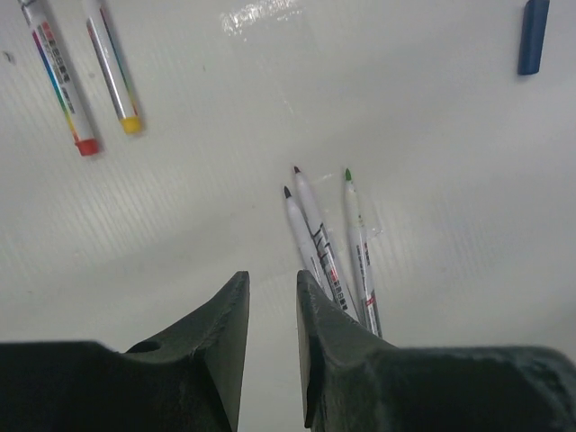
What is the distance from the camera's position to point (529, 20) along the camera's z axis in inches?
8.18

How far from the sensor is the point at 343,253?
0.224m

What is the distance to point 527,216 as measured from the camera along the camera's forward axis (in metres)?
0.237

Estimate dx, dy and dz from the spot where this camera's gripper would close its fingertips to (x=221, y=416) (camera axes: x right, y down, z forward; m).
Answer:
(-0.009, 0.024, -0.062)

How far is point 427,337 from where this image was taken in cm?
24.3

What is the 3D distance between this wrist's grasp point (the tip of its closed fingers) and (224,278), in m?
0.078

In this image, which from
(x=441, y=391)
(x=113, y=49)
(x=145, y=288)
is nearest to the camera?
(x=441, y=391)

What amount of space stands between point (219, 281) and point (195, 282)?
0.014m

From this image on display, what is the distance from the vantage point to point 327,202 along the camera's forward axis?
8.54 inches

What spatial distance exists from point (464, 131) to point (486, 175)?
3.3 cm

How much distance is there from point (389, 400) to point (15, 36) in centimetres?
24.1

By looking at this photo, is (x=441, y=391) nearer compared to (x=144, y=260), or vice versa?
(x=441, y=391)

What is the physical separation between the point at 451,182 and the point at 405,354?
21.6cm

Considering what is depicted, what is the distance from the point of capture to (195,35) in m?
0.192

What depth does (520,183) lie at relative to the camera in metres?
0.232

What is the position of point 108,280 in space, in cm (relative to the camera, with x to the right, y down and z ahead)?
(-11.1, 3.7, 20.9)

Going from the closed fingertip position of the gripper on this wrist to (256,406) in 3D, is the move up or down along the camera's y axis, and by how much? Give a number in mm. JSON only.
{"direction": "down", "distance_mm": 102}

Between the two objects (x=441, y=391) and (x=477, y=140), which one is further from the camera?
(x=477, y=140)

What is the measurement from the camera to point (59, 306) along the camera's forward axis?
0.208m

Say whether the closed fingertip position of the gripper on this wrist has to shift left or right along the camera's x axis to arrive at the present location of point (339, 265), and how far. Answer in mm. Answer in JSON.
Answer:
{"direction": "right", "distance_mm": 38}

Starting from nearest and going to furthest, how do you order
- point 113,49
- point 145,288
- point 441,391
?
1. point 441,391
2. point 113,49
3. point 145,288

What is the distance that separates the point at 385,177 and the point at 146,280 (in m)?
0.160

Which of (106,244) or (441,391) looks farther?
(106,244)

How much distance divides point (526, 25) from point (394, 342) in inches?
8.54

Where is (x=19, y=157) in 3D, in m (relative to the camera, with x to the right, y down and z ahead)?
(-0.151, -0.034, 0.191)

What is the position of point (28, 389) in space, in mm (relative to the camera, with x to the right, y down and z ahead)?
(-24, 15, 31)

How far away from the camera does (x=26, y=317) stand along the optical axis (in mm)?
207
